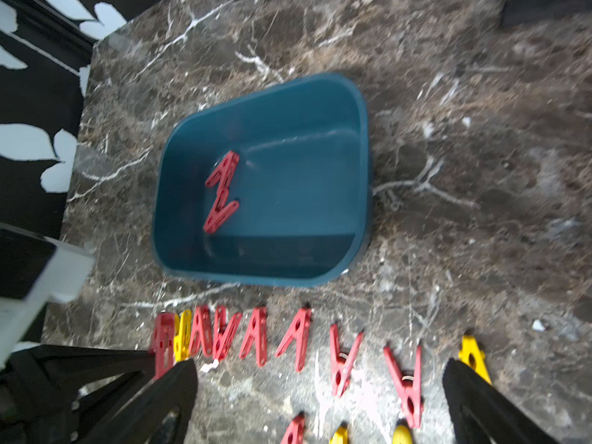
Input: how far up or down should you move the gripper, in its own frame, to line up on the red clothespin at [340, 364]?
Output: 11.3 cm down
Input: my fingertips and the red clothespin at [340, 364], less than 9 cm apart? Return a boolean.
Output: False
